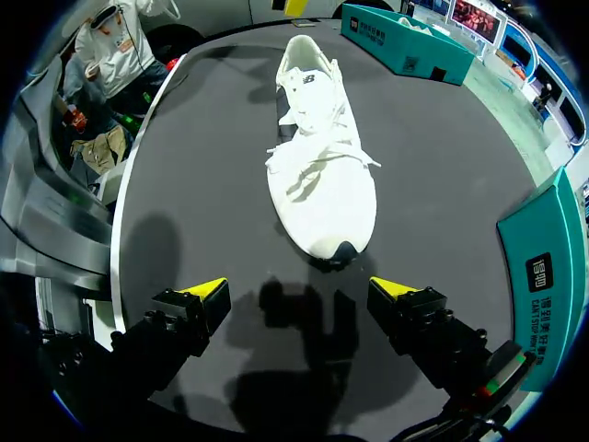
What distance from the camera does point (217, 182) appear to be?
0.247 m

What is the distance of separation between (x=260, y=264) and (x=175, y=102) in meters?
0.446

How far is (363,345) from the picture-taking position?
162 mm

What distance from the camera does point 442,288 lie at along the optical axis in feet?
0.575

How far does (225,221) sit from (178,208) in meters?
0.083

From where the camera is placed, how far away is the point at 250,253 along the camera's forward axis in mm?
208

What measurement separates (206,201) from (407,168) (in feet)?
0.916

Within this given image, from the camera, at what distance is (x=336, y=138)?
16.4cm

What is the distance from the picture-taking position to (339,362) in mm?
157

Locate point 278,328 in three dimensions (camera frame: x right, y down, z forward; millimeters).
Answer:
(-21, 120, 176)

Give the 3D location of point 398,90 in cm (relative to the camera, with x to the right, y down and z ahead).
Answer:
(21.5, -26.0, 31.9)

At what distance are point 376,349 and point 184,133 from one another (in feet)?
1.449

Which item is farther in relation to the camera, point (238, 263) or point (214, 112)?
point (214, 112)

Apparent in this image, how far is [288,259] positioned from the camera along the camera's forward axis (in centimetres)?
20.4

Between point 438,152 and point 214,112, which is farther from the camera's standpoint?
point 214,112

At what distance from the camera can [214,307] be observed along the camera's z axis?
0.087 meters

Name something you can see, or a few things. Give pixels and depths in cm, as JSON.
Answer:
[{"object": "shoe", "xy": [322, 175], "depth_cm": 16.6}]

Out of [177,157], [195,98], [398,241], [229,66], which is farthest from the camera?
[229,66]
